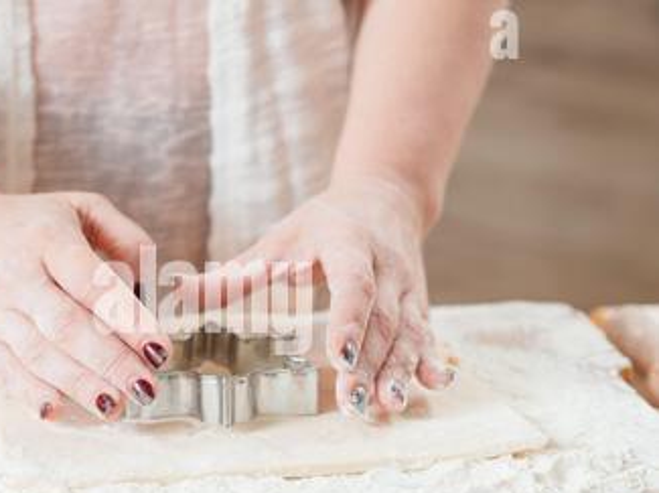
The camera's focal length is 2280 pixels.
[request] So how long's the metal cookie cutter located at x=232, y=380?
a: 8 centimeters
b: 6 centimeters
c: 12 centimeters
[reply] c
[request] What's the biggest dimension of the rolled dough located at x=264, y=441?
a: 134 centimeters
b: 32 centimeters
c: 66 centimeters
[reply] b
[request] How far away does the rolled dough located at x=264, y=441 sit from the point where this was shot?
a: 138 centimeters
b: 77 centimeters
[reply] a
